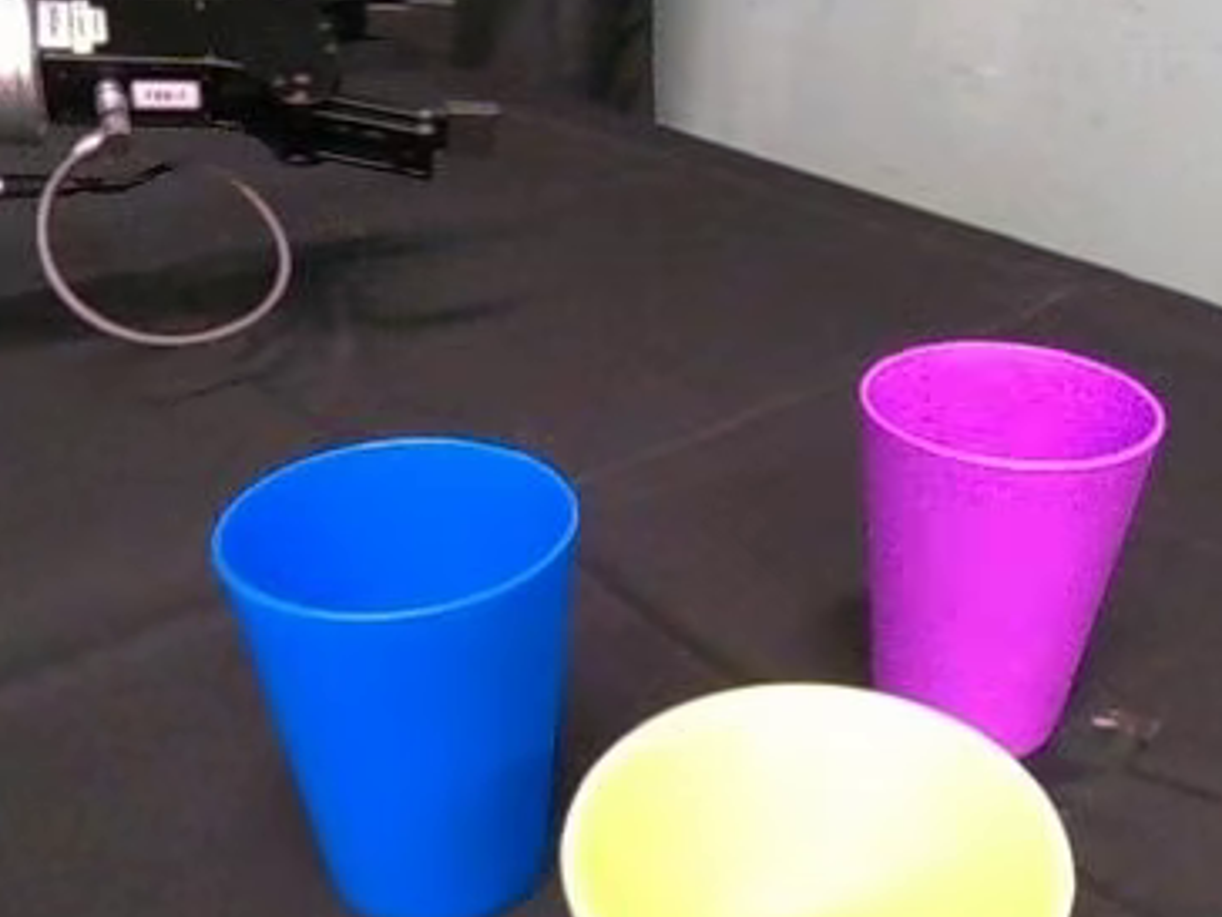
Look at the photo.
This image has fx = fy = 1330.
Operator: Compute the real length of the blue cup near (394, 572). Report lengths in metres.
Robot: Roughly 0.093 meters at its longest.
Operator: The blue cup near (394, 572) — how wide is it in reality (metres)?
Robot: Looks like 0.055 meters.
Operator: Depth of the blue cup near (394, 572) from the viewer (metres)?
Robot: It's roughly 0.272 meters from the lens.
